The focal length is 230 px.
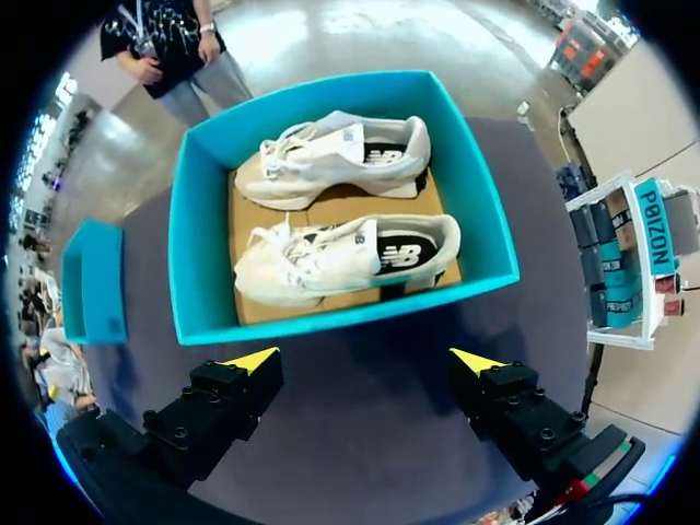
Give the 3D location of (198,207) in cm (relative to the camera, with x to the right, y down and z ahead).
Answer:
(-23.9, -8.8, 25.8)

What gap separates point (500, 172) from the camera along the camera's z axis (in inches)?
13.90

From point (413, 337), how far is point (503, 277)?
17.0 cm

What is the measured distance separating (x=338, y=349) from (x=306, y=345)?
4.8cm

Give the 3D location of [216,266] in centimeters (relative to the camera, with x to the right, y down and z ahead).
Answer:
(-22.1, -0.4, 29.0)

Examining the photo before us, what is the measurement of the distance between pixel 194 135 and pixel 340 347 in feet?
1.293

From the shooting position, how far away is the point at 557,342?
0.315 m

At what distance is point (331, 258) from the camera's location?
22.3 centimetres

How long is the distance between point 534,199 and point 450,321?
0.971 feet

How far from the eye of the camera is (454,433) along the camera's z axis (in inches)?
11.88

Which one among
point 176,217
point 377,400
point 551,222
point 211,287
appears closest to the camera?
point 176,217

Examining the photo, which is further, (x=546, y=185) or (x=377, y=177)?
(x=546, y=185)

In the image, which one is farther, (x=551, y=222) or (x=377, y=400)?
(x=551, y=222)

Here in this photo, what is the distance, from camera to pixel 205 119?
702 mm

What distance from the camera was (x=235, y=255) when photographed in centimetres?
33.3

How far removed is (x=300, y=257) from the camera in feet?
0.772

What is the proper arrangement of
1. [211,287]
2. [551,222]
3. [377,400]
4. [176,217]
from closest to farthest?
[176,217]
[211,287]
[377,400]
[551,222]

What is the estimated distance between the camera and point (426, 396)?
312 millimetres

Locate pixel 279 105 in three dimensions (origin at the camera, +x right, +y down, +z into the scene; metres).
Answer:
(-0.118, -0.225, 0.242)

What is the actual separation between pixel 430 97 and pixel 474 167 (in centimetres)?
13.7

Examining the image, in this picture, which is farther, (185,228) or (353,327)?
(353,327)

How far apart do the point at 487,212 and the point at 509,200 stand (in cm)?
18.9

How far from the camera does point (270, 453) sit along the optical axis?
0.299 m
